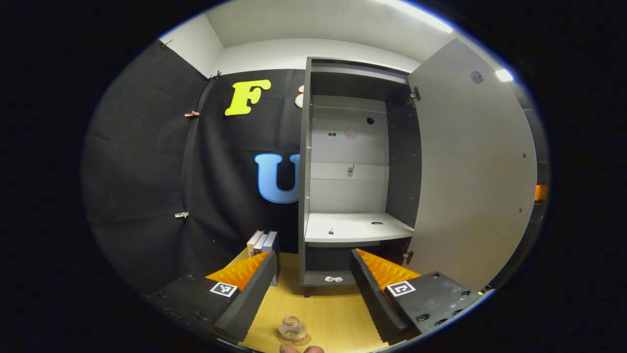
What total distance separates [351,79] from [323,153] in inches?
14.75

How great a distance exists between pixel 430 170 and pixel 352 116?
46.6 centimetres

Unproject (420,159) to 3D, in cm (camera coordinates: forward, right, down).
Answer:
(41.0, 34.5, -6.8)

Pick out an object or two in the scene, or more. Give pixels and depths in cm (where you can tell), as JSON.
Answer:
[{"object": "coaster", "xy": [294, 339]}, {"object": "wood-grain table", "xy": [338, 314]}, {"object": "cabinet", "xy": [350, 171], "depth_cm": 67.3}]

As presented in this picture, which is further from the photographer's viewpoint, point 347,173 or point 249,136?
point 249,136

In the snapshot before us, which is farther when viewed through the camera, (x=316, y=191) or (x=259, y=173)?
(x=259, y=173)

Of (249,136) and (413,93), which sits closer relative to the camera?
(413,93)

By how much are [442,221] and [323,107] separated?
27.45 inches

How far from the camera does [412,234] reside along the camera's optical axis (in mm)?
397

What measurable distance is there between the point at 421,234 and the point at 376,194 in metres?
0.338

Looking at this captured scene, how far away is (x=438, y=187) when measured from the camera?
1.024 ft

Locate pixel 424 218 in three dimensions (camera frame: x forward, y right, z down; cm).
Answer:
(35.5, 32.7, 13.2)

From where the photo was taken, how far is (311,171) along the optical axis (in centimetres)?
67.5

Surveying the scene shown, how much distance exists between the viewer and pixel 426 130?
0.353 m

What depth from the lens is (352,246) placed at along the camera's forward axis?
2.202 ft

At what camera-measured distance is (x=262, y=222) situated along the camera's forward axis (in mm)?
834

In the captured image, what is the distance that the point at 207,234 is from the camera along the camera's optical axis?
2.662 feet

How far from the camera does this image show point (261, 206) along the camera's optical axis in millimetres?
831
